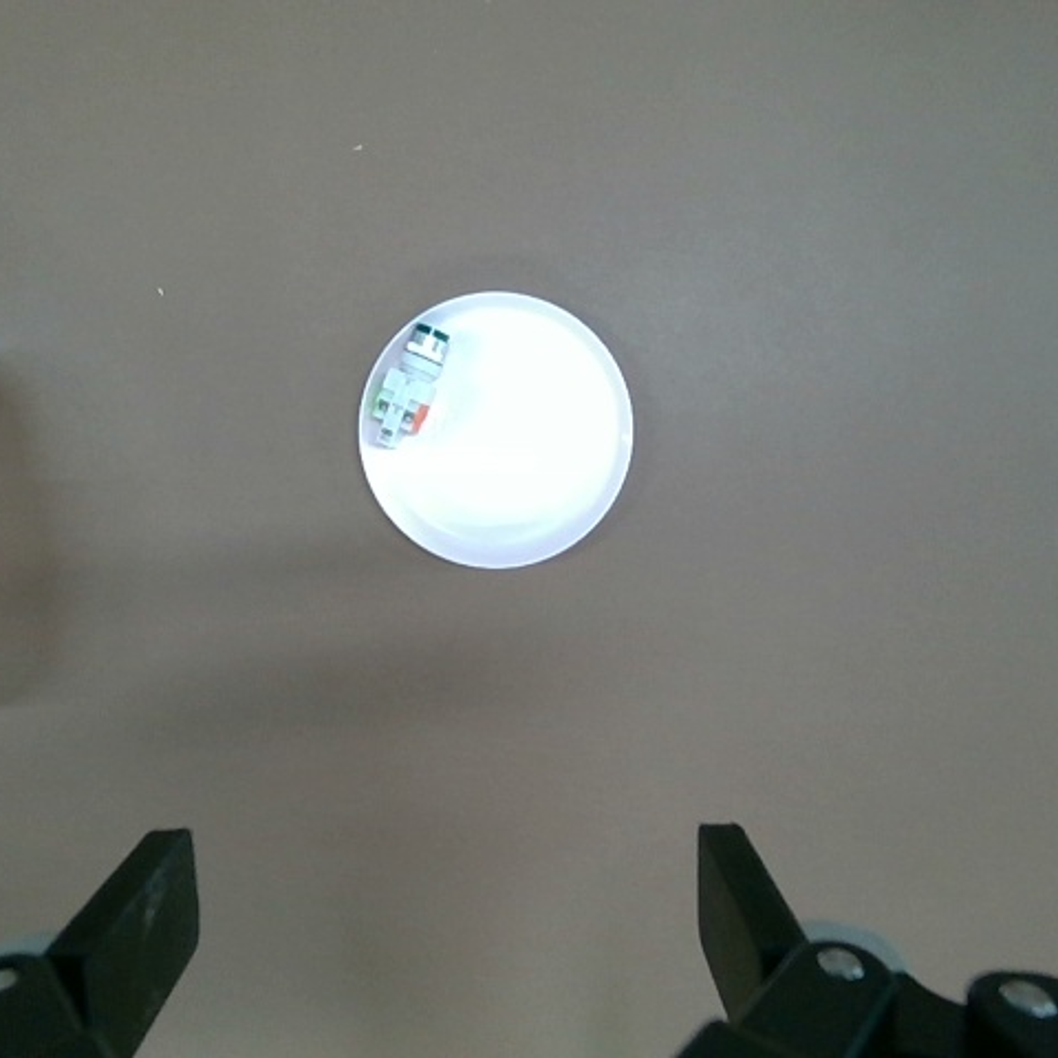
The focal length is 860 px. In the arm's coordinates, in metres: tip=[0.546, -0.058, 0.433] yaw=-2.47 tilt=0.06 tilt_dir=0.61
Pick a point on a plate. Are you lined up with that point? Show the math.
Plate: at (521, 463)
Going straight down, the gripper lands at: (516, 548)
Error right in the picture ≈ 0.004 m
Error up in the picture ≈ 0.058 m
Picture right, in the arm's axes = (cos(yaw), sin(yaw)) = (cos(-2.47), sin(-2.47)) = (-0.783, -0.622)
Picture up, in the arm's axes = (-sin(yaw), cos(yaw)) = (0.622, -0.783)
Move = error right × picture right + error up × picture up = 0.004 × (-0.783, -0.622) + 0.058 × (0.622, -0.783) = (0.033, -0.048) m
New position = tip + move = (0.546, -0.058) + (0.033, -0.048) = (0.579, -0.106) m
Distance to move = √(0.033² + (-0.048)²) = 0.058 m
Lined up (within 0.02 m)? 0.058 ≥ 0.02, so no
